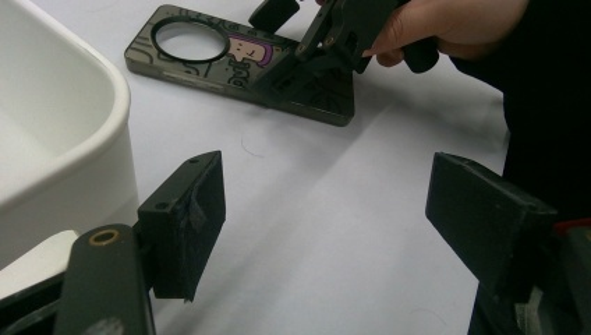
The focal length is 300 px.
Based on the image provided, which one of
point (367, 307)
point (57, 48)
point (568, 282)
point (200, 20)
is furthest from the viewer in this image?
point (200, 20)

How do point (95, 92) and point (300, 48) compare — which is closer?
point (95, 92)

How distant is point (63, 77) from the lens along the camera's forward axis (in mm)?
91

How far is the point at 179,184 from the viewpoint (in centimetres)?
7.7

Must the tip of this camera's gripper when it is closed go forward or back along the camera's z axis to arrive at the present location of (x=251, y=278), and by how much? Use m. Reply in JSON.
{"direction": "forward", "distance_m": 0.039}

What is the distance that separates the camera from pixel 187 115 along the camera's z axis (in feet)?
0.65

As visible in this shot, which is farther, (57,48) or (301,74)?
(301,74)

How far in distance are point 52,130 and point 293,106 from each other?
5.45 inches

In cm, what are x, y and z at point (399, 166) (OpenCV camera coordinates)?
(7.7, -0.1, 22.3)

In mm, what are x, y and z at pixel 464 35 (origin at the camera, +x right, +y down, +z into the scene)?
(113, -88, 199)

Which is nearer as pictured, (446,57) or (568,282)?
(568,282)

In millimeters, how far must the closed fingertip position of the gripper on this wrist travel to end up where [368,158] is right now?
117

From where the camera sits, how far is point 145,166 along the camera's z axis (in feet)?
0.56

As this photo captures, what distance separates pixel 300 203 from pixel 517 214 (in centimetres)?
12.4

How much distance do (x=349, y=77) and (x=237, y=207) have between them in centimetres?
14.7

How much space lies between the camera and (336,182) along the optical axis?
20.0cm

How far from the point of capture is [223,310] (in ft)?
0.45

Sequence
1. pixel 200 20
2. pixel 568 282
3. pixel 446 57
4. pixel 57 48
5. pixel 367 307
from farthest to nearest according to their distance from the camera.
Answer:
pixel 446 57, pixel 200 20, pixel 367 307, pixel 57 48, pixel 568 282

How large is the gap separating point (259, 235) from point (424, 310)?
100 mm

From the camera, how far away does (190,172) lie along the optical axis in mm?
85

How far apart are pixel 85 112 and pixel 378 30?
0.496 ft

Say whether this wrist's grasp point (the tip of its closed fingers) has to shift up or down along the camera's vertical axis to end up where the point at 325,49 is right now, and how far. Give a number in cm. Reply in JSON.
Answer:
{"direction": "up", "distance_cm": 6.7}

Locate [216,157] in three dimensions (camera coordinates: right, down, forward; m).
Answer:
(-0.025, -0.003, 0.097)

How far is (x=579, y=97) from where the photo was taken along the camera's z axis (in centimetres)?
21.7

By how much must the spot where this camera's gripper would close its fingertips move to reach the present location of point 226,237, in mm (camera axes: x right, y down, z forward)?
(-46, 35, 47)

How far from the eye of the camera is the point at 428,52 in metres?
0.23
